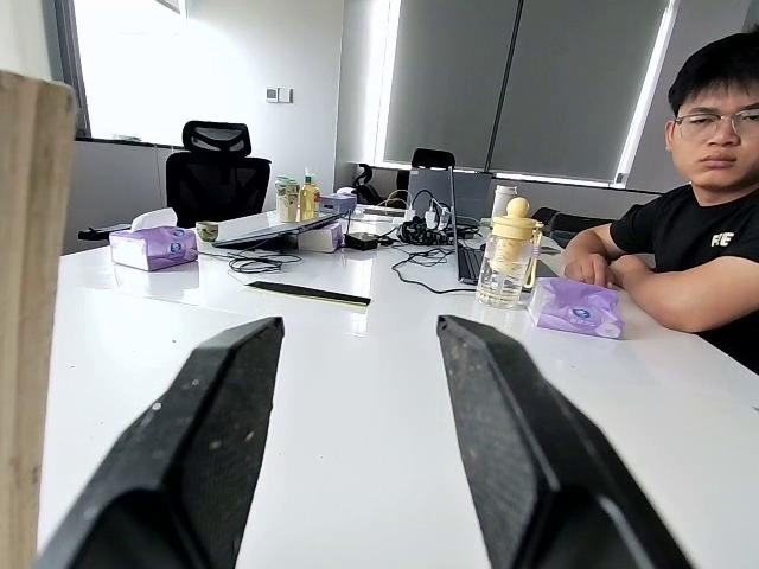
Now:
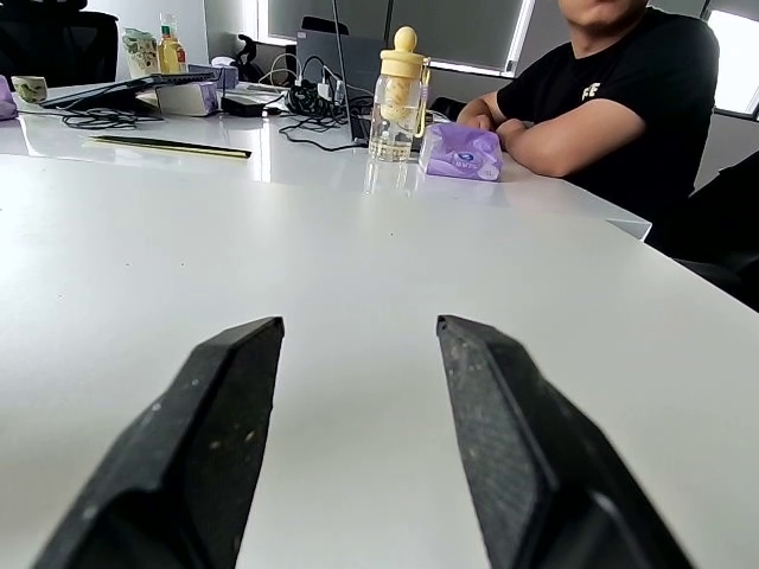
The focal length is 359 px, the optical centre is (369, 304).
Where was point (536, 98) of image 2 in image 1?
[656, 239]
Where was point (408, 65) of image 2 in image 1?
[519, 229]
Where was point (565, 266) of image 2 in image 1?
[714, 493]
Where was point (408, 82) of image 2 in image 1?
[519, 242]
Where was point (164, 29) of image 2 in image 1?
[307, 178]
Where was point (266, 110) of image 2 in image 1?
[380, 242]
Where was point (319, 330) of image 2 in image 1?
out of view
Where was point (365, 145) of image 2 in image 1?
[473, 289]
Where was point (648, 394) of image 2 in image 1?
out of view
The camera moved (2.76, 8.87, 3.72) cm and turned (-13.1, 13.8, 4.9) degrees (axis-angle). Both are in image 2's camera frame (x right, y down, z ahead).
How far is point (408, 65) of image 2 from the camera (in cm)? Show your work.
Match in image 1: (519, 229)
Lens distortion: small
With the camera's turn undone = (519, 229) rotated by (13.1, -13.8, -4.9) degrees = (422, 136)
Disparity in y = 136 - 65 = 71 px
Pixels from centre = 136 - 304 = -168 px
Depth = (focal length × move down - pixels from centre × move ahead) / disparity = (359 × 8.87 - (-168) × 3.72) / 71 = (3184.33 - (-624.96)) / 71 = 3809.29 / 71 = 53.7 cm
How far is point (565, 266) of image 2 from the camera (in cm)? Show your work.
Match in image 1: (714, 493)
Lens distortion: small
With the camera's turn undone = (714, 493) rotated by (13.1, -13.8, -4.9) degrees = (568, 357)
Disparity in y = 357 - 266 = 91 px
Pixels from centre = 357 - 304 = 53 px
Depth = (focal length × move down - pixels from centre × move ahead) / disparity = (359 × 8.87 - 53 × 3.72) / 91 = (3184.33 - 197.16) / 91 = 2987.17 / 91 = 32.8 cm
